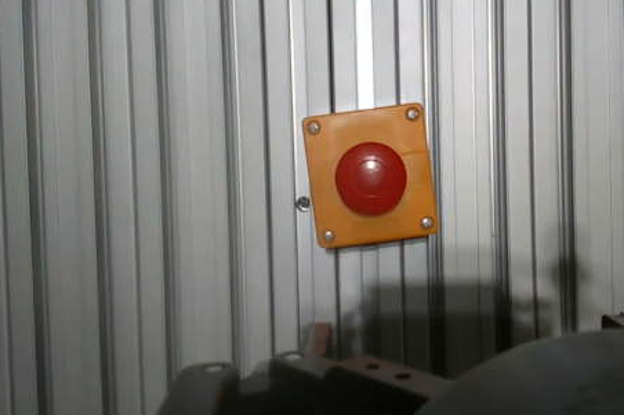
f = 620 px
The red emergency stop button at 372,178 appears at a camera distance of 34.1 cm.
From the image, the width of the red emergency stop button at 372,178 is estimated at 3.9 cm.
